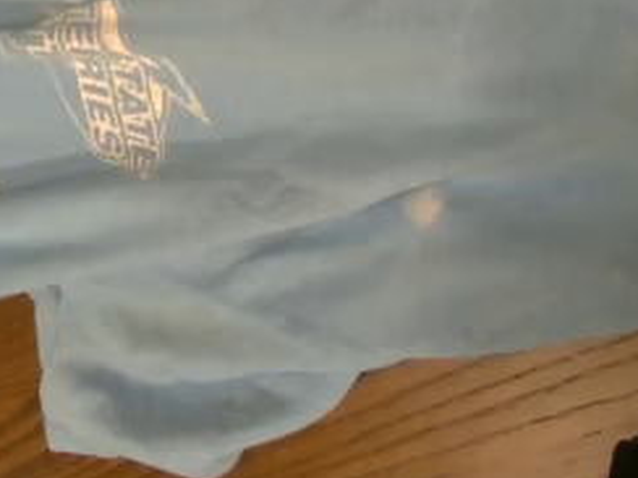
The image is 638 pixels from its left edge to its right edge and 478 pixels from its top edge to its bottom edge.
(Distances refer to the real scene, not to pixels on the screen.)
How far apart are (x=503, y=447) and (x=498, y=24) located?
0.512 ft

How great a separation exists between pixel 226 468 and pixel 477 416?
112 mm

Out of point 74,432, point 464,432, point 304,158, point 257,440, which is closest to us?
point 304,158

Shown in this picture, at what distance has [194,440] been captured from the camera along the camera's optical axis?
0.364 meters

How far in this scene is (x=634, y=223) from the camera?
278 mm

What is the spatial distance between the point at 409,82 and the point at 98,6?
0.399 ft

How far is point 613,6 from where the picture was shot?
25.6 centimetres

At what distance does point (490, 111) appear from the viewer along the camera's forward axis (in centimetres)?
27.9

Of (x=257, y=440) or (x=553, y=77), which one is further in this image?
(x=257, y=440)

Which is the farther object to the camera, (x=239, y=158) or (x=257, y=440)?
(x=257, y=440)

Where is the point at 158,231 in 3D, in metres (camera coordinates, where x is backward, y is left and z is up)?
(-0.338, 0.064, 0.003)

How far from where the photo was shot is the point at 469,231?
0.296m

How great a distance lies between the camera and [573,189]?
0.280 meters

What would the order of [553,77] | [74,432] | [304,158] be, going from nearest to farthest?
[553,77], [304,158], [74,432]

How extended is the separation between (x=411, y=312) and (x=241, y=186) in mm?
78

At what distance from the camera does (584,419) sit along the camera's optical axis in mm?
309

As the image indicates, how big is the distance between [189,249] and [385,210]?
8.3 cm

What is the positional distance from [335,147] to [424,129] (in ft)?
0.107

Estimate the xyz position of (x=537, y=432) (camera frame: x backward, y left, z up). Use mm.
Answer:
(-318, -79, -69)

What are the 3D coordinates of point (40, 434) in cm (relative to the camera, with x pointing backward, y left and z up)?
(-40.3, 13.2, -9.2)

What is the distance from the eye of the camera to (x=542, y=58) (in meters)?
0.268

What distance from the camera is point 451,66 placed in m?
0.278
